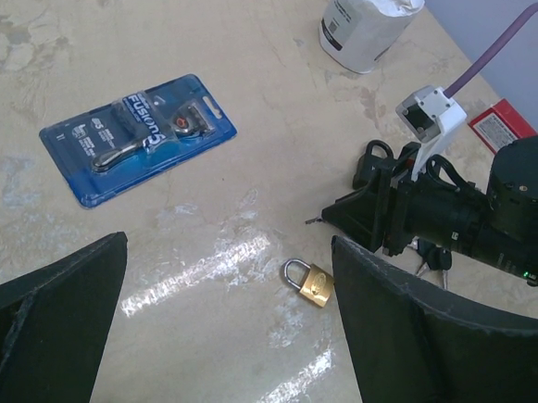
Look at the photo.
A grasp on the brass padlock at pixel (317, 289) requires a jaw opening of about 3.5 cm.
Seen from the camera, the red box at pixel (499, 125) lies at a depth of 55.6 cm.
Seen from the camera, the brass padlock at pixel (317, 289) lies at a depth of 38.1 cm.
